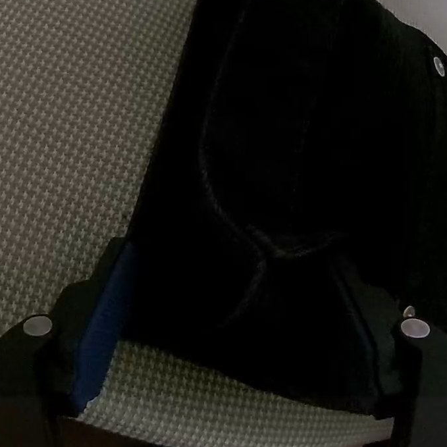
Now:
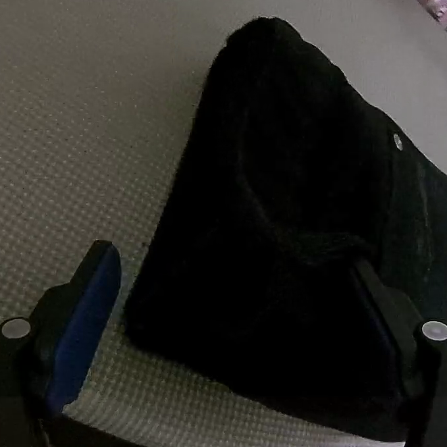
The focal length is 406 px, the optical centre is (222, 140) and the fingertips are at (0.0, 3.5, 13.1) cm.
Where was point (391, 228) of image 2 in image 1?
[433, 174]
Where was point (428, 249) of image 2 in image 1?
out of view
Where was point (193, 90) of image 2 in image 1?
[183, 19]
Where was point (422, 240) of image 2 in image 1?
out of view
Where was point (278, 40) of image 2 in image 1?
out of view
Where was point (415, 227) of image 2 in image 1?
out of view
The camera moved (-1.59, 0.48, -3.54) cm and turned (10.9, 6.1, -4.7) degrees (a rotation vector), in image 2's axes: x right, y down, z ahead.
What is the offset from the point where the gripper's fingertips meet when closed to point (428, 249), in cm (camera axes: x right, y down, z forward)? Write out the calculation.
Match in image 1: out of view, so can't triangulate
Depth: about 21.1 cm
Right of the camera: about 12.1 cm
Down from the camera: about 6.4 cm
Offset = (right, down, depth) - fingertips = (12.1, 6.4, 21.1) - (0.0, 3.5, 13.1) = (12.1, 2.9, 8.0) cm
Between the fingers? no
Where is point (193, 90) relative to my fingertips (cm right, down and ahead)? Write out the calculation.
Match in image 1: (183, 19)
Lens distortion: small
Without the rotation = (183, 19) rotated by (-10.9, -6.1, 4.7) degrees = (148, 94)
Parallax in x = 148 - 193 = -45 px
Pixels from centre = 148 - 222 = -74 px
Depth = (focal length * move right - pixels from centre * move ahead) / parallax = (406 * (-1.59) - (-74) * (-3.54)) / (-45) = (-645.54 - 261.96) / (-45) = -907.5 / (-45) = 20.2 cm
Right of the camera = (x - centre x) * depth / focal length = (193 - 222) * 20.2 / 406 = -1.4 cm
Down from the camera = (y - centre y) * depth / focal length = (90 - 140) * 20.2 / 406 = -2.5 cm
Offset = (right, down, depth) - fingertips = (-1.4, -2.5, 20.2) - (0.0, 3.5, 13.1) = (-1.4, -6.0, 7.1) cm
Between the fingers? no
